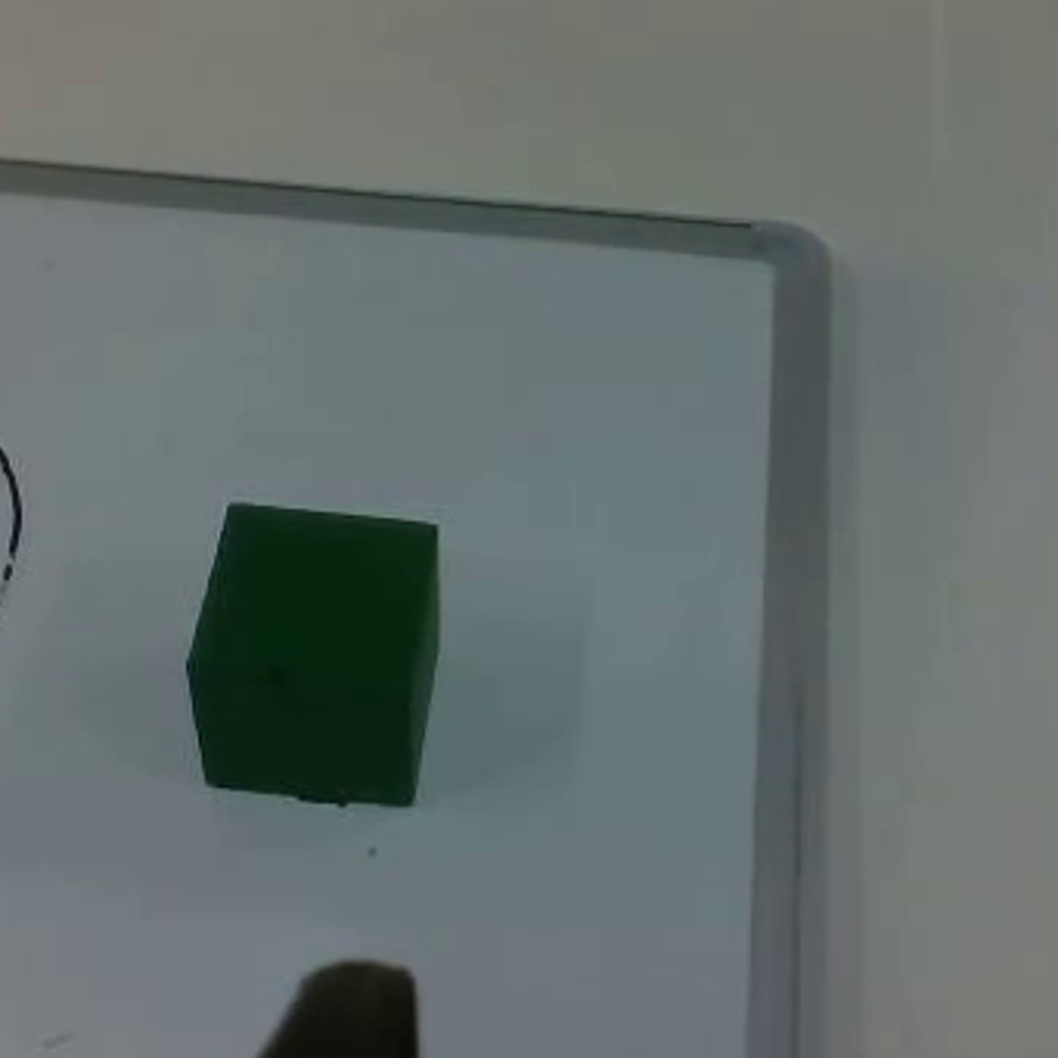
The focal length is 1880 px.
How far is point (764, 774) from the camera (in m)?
0.452
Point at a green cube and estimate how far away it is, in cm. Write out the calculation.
Position in the image: (321, 622)
Opposite edges: (297, 796), (327, 512)
Size in the image = √((327 − 297)² + (796 − 512)²) = 286 px
Real size ≈ 6.7 cm
Depth = focal length × real size ÷ size in the image = 1880 × 6.7 ÷ 286 = 44.0 cm
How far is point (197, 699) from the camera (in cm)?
41.9
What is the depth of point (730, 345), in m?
0.549
